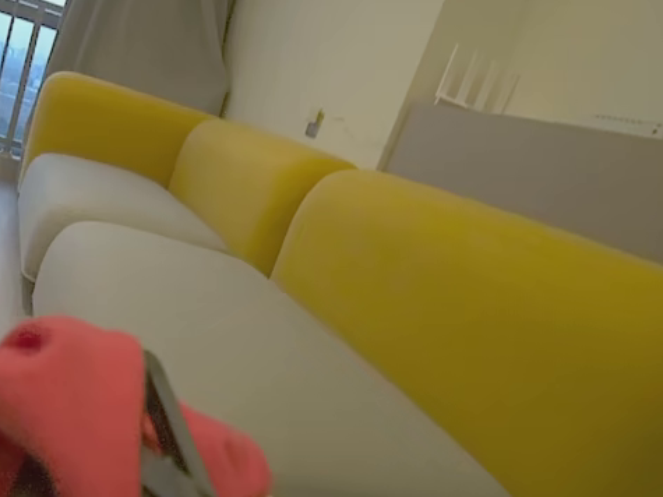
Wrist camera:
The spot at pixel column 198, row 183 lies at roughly 2618 mm from the camera.
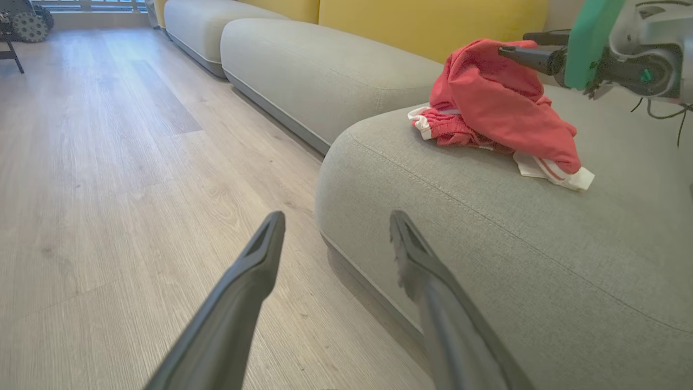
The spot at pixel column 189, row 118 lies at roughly 1160 mm from the camera.
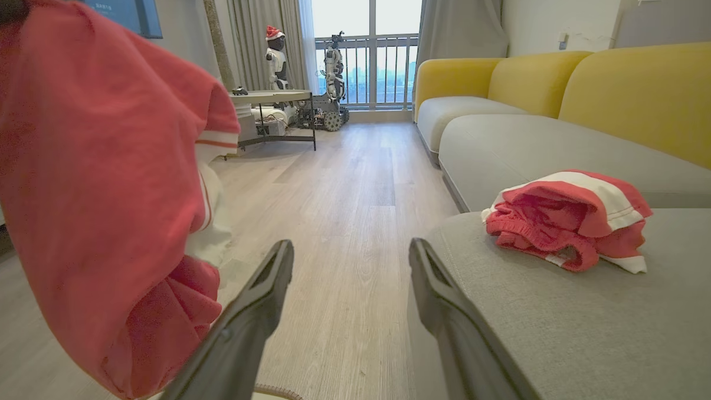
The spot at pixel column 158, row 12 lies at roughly 2289 mm from the camera.
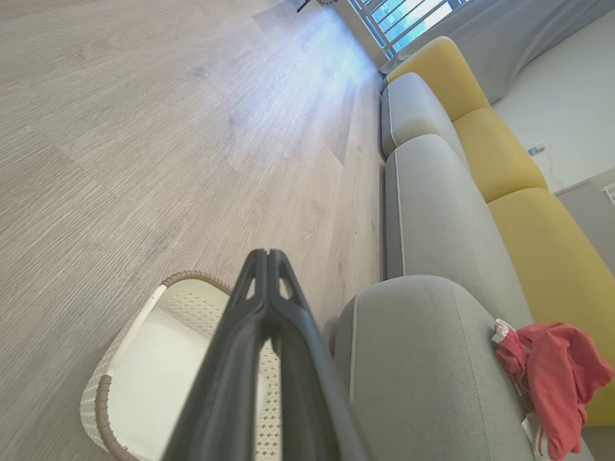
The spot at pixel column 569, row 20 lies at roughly 2965 mm from the camera.
